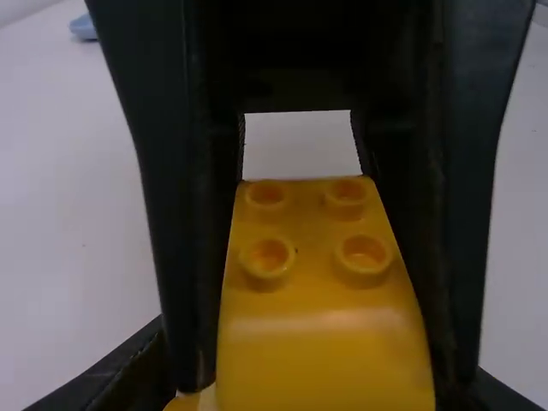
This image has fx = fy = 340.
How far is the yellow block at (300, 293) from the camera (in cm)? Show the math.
Real size ≈ 3.1 cm
Edge pixels: (222, 293), (413, 293)
Size in the image = 413 − 222 = 191 px
Depth = focal length × real size ÷ size in the image = 340 × 3.1 ÷ 191 = 5.5 cm
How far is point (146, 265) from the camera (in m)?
0.14
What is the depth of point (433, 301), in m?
0.05
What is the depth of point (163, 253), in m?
0.05
